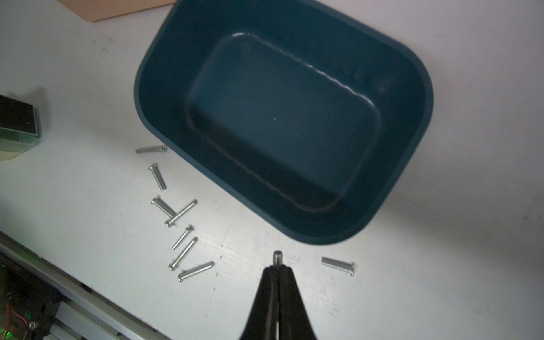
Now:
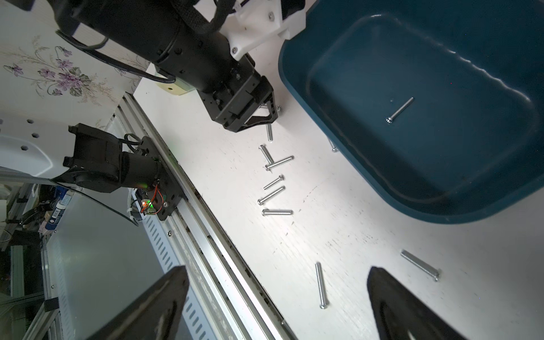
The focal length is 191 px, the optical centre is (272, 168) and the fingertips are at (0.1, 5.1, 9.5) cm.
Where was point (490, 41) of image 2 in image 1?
[332, 55]
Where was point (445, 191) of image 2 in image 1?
[338, 193]
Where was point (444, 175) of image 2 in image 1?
[333, 179]
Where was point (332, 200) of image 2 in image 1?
[250, 234]
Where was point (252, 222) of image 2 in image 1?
[170, 293]
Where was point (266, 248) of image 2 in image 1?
[195, 314]
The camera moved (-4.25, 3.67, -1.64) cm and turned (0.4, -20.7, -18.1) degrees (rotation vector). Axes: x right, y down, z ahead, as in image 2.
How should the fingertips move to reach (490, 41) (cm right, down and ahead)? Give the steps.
Match in image 1: (332, 55)
Lens distortion: small
Without the rotation = (332, 55) rotated by (-0.4, 20.7, 18.1) degrees = (465, 71)
Shift in y = 71 - 41 = 30 px
Pixels from centre = 71 - 168 = -97 px
Depth = (focal length · move down - pixels from centre · move ahead) / shift = (191 · 3.67 - (-97) · (-1.64)) / 30 = (700.97 - 159.08) / 30 = 541.89 / 30 = 18.1 cm
Right of the camera ≈ 20.8 cm
Down from the camera ≈ -11.3 cm
From the fingertips = (right, down, depth) - fingertips = (20.8, -11.3, 18.1) - (0.1, 5.1, 9.5) = (20.7, -16.4, 8.6) cm
Between the fingers? no
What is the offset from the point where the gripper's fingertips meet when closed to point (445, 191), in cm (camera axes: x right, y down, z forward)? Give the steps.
Match in image 1: (338, 193)
Lens distortion: small
Without the rotation = (338, 193) rotated by (-0.4, 20.7, 18.1) degrees = (414, 236)
Shift in y = 236 - 191 = 45 px
Pixels from centre = 236 - 168 = 68 px
Depth = (focal length · move down - pixels from centre · move ahead) / shift = (191 · 3.67 - 68 · (-1.64)) / 45 = (700.97 - (-111.52)) / 45 = 812.49 / 45 = 18.1 cm
Right of the camera ≈ 16.4 cm
Down from the camera ≈ 2.0 cm
From the fingertips = (right, down, depth) - fingertips = (16.4, 2.0, 18.1) - (0.1, 5.1, 9.5) = (16.3, -3.1, 8.6) cm
Between the fingers? no
